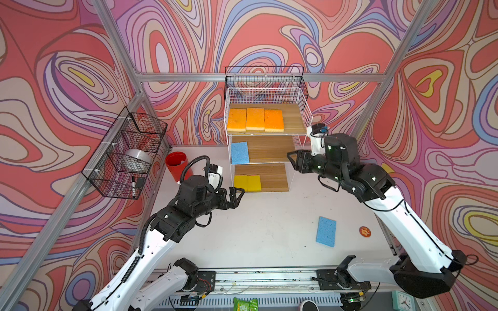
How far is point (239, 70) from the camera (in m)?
0.934
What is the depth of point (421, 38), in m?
0.764
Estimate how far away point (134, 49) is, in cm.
83.4
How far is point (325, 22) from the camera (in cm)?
79.2
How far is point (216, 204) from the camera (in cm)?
58.6
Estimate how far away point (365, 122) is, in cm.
112.6
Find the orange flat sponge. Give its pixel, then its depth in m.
(236, 121), 0.707 m
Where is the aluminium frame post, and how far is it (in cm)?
(423, 12), 73.3 cm
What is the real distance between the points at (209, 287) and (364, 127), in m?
1.166
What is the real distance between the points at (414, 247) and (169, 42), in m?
1.080
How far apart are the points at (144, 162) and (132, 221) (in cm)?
35.8
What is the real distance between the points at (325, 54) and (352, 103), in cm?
33.7
